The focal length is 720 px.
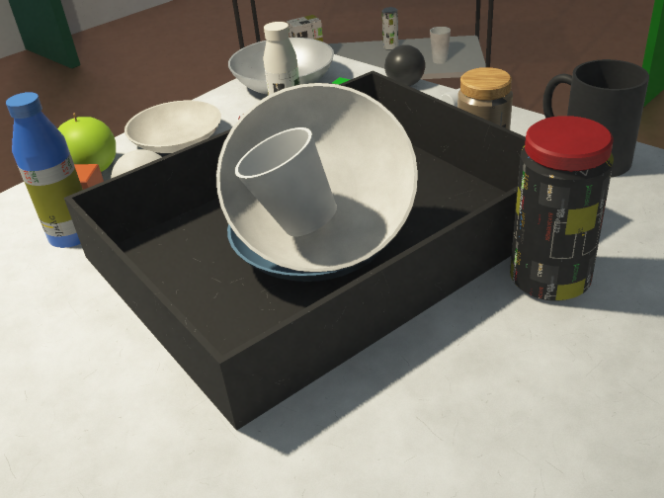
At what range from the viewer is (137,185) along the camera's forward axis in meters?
0.755

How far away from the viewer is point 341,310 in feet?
1.899

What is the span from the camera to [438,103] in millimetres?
815

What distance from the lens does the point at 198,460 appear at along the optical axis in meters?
0.545

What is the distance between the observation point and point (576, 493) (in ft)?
1.633

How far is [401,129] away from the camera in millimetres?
680

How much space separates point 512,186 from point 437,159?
0.364 feet

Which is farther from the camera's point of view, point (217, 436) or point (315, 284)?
point (315, 284)

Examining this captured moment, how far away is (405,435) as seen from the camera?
1.798 feet

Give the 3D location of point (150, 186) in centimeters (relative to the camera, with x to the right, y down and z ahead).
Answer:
(-19.1, -6.6, 76.5)

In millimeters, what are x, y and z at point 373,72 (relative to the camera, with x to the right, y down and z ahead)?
(50, -217, 890)

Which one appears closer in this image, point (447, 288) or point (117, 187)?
point (447, 288)

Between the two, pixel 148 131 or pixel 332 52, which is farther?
pixel 332 52

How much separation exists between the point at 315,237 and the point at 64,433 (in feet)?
0.913

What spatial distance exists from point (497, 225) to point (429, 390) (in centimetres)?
17.7

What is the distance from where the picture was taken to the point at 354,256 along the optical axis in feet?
2.182

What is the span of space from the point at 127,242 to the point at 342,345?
0.970ft
